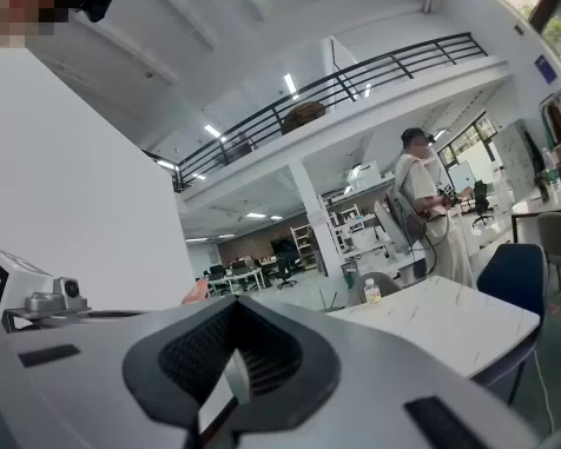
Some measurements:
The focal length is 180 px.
Q: What distance separates the point at <367, 74> from the camera?
a. 511 cm
b. 974 cm
c. 268 cm
A: c
Q: What distance separates the point at <403, 278> from the camera?
a. 276 cm
b. 191 cm
A: a
Q: What distance separates the point at <295, 163> from the camera?
a. 621 cm
b. 273 cm
c. 412 cm
A: b
Q: What distance separates the point at <172, 212> from the camera?
a. 119 cm
b. 45 cm
c. 193 cm
d. 73 cm
A: a
Q: What distance separates the point at <281, 230> from the camera?
a. 638 cm
b. 371 cm
A: a
Q: What distance separates the point at <305, 66> from the camera?
a. 389 cm
b. 106 cm
c. 203 cm
A: a
